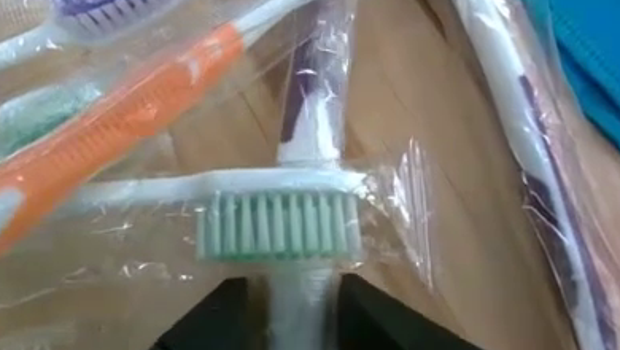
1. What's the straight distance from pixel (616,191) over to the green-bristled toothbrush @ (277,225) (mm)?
Roughly 78 millimeters
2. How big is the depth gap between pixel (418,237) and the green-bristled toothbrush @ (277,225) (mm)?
Roughly 22 millimeters
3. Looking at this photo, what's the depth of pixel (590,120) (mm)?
Roughly 124 millimeters
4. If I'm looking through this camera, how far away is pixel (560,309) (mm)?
Roughly 111 millimeters
